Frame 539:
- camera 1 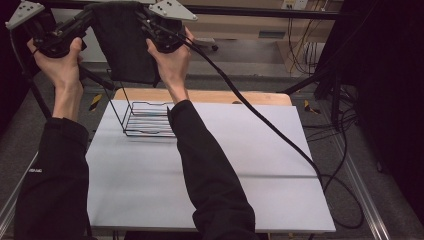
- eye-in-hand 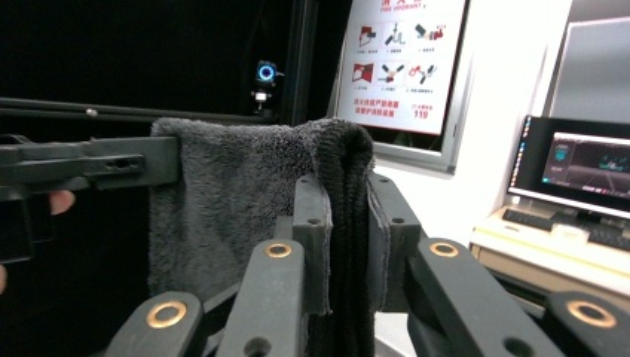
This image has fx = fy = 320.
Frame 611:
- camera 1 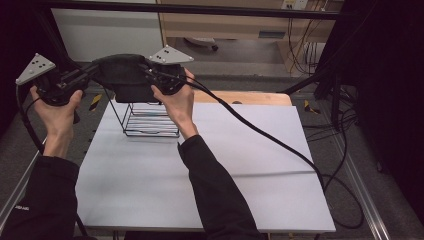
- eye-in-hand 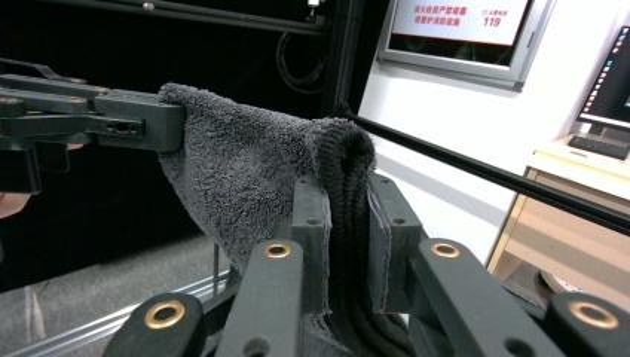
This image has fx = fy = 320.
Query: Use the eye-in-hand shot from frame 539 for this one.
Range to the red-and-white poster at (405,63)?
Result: I'd estimate 127.4 centimetres.
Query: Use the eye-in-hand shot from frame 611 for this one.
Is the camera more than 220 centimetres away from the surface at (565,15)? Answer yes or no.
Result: No
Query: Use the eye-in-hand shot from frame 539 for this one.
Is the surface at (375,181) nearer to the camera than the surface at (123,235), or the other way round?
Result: The surface at (375,181) is nearer.
